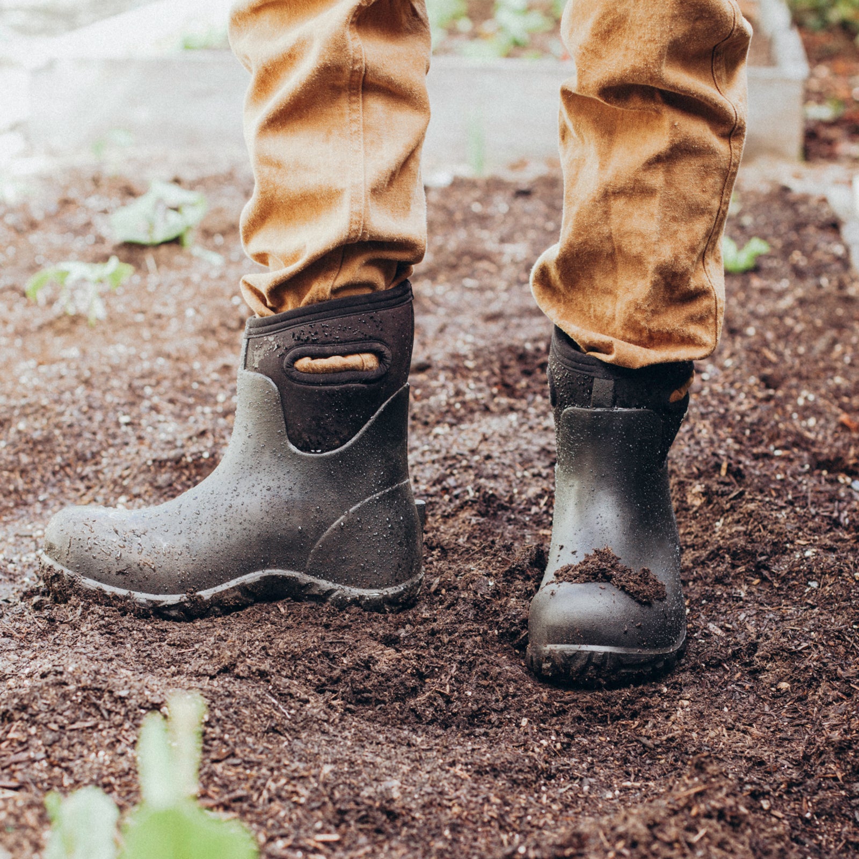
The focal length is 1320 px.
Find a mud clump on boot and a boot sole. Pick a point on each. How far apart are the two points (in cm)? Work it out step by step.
Mud clump on boot: pixel (613, 575), depth ≈ 97.0 cm
Boot sole: pixel (227, 592), depth ≈ 99.6 cm
Difference in the image plane ≈ 28.7 cm
Depth difference = 99.6 − 97.0 = 2.6 cm
Straight-line distance = √(difference in the image plane² + depth difference²) = √(28.7² + 2.6²) = 28.8 cm
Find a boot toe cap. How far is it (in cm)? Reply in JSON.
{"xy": [602, 618], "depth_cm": 95.0}
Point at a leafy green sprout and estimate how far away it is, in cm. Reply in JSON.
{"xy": [80, 286], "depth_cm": 169.1}
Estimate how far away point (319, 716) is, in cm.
88.6
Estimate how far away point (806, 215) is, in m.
1.978
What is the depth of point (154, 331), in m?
1.594
